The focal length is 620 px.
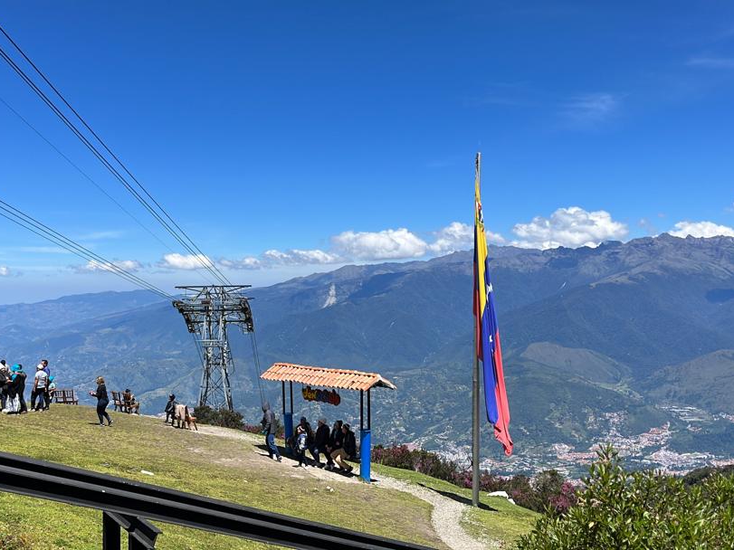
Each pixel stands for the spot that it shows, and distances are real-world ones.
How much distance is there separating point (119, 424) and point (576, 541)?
24541 millimetres

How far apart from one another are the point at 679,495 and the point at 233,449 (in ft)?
69.8

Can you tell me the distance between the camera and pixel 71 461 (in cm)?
1639

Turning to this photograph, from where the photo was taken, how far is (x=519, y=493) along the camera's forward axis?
99.4 ft

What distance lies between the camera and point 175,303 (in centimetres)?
6225

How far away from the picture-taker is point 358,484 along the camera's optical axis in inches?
898

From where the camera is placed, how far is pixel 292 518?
10.5 feet

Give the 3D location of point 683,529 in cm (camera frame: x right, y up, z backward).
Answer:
(260, -210, -529)

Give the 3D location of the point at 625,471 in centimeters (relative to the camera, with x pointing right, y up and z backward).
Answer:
(261, -200, -645)

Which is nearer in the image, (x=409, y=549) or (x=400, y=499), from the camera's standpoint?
(x=409, y=549)

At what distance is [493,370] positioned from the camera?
2339cm

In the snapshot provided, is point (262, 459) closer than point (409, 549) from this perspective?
No

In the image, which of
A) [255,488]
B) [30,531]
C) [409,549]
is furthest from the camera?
[255,488]

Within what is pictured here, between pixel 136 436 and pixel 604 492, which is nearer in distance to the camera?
pixel 604 492

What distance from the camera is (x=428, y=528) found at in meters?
18.9

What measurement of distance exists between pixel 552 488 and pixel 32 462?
31923mm

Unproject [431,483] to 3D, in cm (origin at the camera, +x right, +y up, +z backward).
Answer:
(282, -927, -2760)

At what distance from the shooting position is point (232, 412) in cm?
3837

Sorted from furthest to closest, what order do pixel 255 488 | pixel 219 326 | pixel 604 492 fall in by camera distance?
pixel 219 326 > pixel 255 488 > pixel 604 492

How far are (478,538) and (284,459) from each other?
942 cm

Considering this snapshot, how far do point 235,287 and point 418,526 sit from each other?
46.8 metres

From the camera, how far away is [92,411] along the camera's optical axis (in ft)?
96.4

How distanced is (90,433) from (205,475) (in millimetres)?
6192
